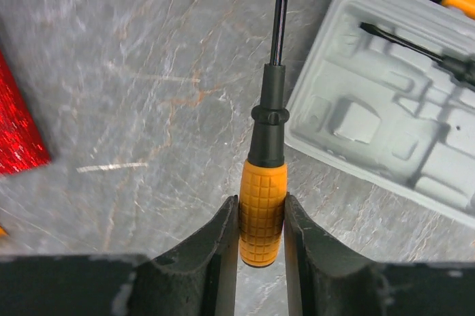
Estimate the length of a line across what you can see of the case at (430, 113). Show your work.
Physical size ≈ 13.1 cm
Opposite edges: (396, 192), (471, 19)
Size in the image = √((471 - 396)² + (192 - 19)²) = 189 px
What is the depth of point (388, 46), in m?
0.218
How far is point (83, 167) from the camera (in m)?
0.272
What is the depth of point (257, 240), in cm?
13.8
